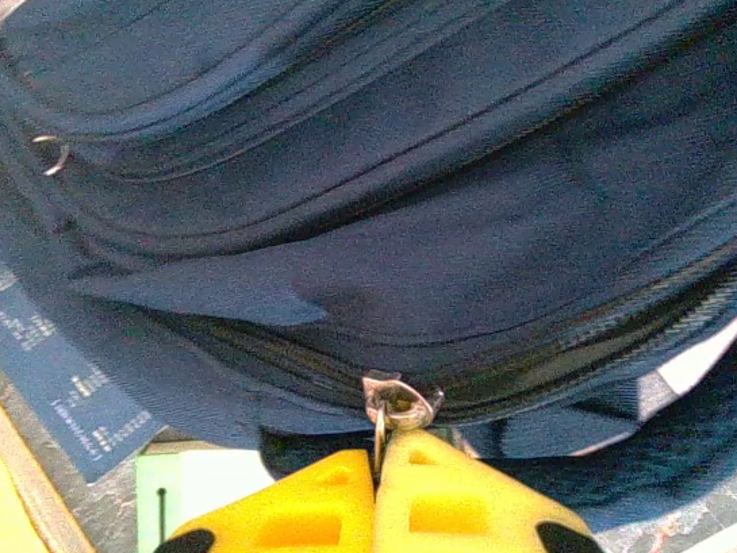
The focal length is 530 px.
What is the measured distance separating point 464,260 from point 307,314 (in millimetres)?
33

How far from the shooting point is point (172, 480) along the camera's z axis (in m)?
0.257

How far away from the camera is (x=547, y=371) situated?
0.330 feet

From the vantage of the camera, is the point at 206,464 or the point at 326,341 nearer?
the point at 326,341

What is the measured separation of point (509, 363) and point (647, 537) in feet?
0.804

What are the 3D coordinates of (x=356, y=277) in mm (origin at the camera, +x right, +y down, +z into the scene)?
(-2, 0, 108)

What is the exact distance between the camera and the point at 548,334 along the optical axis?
0.102 m

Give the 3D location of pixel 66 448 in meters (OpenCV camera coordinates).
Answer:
(-0.135, 0.077, 0.238)

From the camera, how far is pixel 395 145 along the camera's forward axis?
11.3cm

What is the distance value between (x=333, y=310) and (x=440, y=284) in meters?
0.022

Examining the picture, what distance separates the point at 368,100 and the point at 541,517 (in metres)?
0.086

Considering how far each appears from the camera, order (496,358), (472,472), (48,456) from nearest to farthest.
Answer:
(472,472) < (496,358) < (48,456)

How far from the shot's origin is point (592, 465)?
0.365ft

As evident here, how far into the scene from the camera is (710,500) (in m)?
0.281

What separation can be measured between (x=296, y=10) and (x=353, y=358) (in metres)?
0.076

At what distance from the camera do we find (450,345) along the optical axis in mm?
104

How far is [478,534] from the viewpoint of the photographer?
68 mm

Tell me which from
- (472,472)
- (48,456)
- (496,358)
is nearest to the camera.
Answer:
(472,472)

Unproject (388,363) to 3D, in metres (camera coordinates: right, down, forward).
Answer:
(0.004, 0.017, 0.105)

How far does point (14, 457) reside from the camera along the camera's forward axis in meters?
0.238

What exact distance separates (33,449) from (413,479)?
24.7 cm

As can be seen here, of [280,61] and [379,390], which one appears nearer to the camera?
[379,390]
